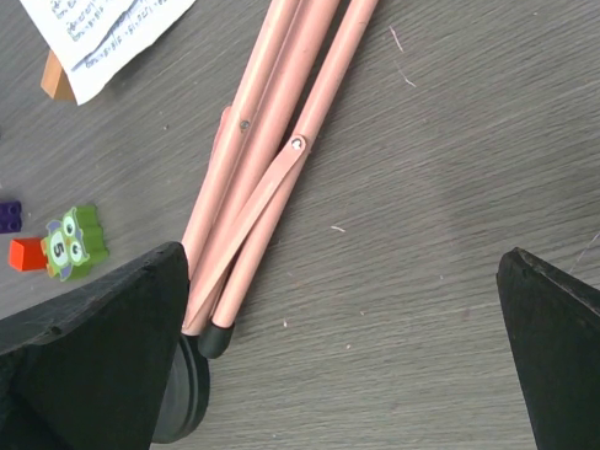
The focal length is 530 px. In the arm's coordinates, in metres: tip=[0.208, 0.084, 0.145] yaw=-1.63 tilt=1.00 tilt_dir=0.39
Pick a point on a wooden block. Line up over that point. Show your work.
Wooden block: pixel (53, 80)
Where the gripper would land: (502, 227)
Gap right in the picture ~ -0.373 m
Gap up in the picture ~ 0.110 m
Picture right, in the arm's axes = (cos(yaw), sin(yaw)) = (cos(-1.63), sin(-1.63)) = (-0.059, -0.998)
Picture up, in the arm's axes = (-sin(yaw), cos(yaw)) = (0.998, -0.059)
Move = gap right * picture right + gap up * picture up = -0.373 * (-0.059, -0.998) + 0.110 * (0.998, -0.059) = (0.132, 0.366) m
Target = tip + move = (0.208, 0.084) + (0.132, 0.366) = (0.340, 0.450) m
Length of the move = sqrt(0.132**2 + 0.366**2) = 0.389 m
Lined up to begin with (within 0.02 m)? 0.389 >= 0.02, so no
